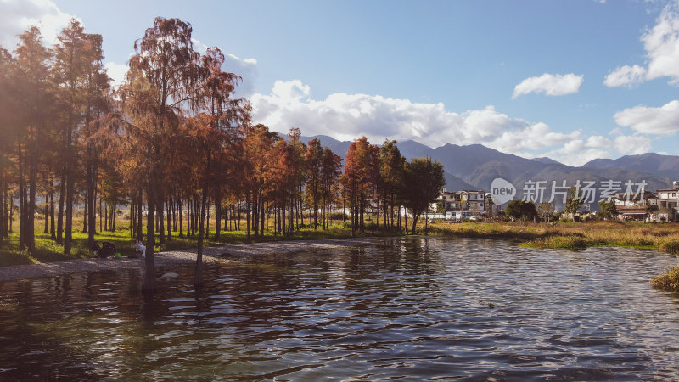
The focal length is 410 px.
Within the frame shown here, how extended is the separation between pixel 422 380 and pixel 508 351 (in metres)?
4.05

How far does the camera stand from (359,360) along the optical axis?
1223cm

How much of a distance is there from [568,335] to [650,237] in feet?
176

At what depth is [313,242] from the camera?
197ft

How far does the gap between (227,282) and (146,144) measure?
34.8 ft

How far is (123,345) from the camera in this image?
13.4m

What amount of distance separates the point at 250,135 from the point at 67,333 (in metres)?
40.3

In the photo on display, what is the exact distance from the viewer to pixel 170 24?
65.8 feet

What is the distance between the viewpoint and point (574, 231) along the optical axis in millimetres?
71625

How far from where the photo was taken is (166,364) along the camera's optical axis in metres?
11.7

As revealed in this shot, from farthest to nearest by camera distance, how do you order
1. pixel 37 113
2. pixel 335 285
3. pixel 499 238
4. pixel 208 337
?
pixel 499 238 > pixel 37 113 > pixel 335 285 > pixel 208 337

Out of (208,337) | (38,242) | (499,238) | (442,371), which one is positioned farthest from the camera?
(499,238)

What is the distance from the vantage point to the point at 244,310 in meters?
18.7

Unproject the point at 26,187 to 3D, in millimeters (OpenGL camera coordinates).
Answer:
(-31554, 385, -40906)

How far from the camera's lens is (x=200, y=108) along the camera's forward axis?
21922 mm

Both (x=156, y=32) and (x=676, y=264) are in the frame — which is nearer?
(x=156, y=32)

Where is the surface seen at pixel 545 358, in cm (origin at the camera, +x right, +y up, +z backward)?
(628, -512, -1238)

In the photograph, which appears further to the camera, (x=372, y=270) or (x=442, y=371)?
(x=372, y=270)

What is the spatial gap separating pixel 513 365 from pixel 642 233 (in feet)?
215

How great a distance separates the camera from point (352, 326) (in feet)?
53.4

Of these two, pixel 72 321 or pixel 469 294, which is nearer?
pixel 72 321

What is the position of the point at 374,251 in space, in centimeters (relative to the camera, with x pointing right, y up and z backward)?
(430, -741, -4953)

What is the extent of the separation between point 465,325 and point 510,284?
11.6 metres
